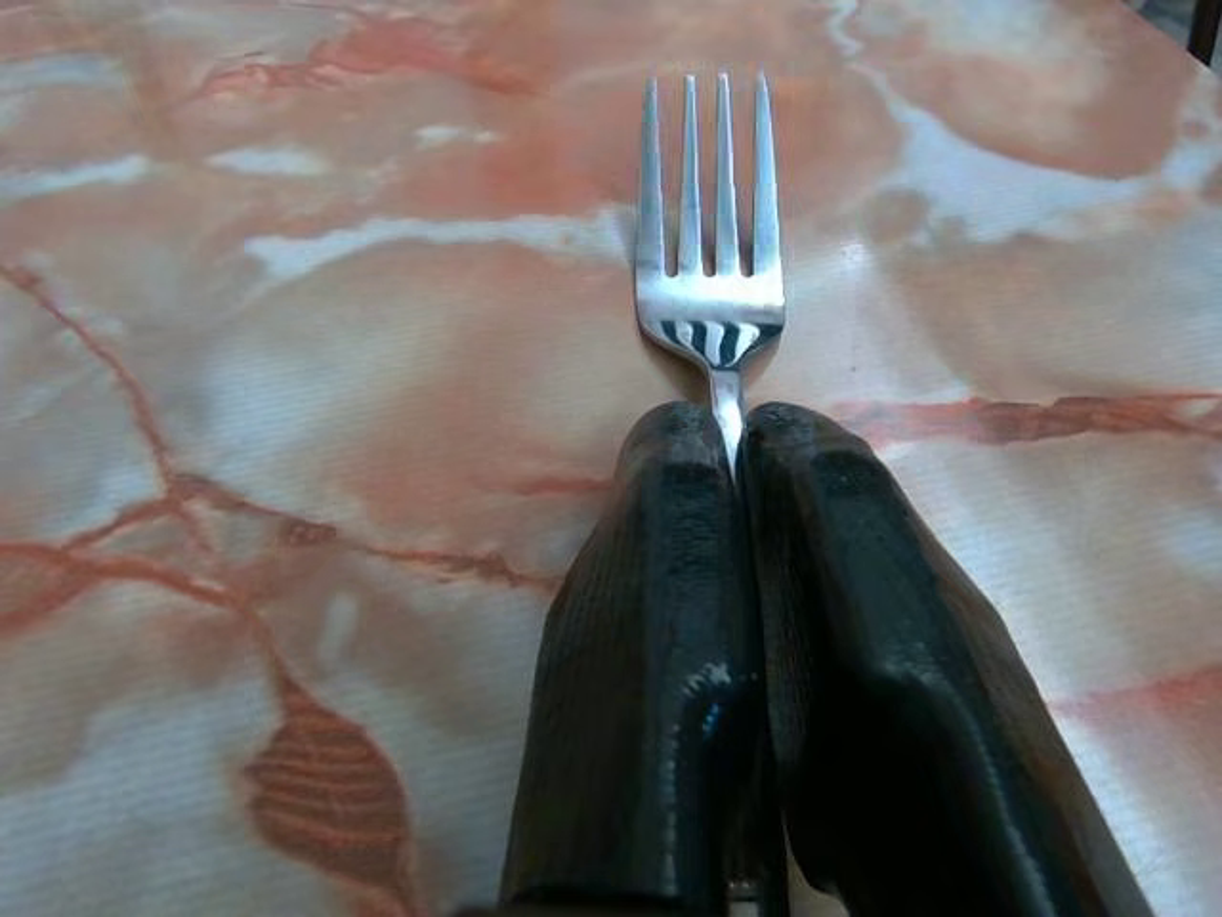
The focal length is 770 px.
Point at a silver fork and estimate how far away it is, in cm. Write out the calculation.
Location: (715, 316)
Opposite edges: (637, 277), (780, 270)
Apparent size = √((780 - 637)² + (277 - 270)²) = 143 px
Physical size ≈ 2.4 cm
Distance from the camera = focal length × physical size / apparent size = 770 × 2.4 / 143 = 12.9 cm
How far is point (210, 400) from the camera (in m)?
0.117
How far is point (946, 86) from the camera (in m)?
0.163
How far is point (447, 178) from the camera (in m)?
0.148
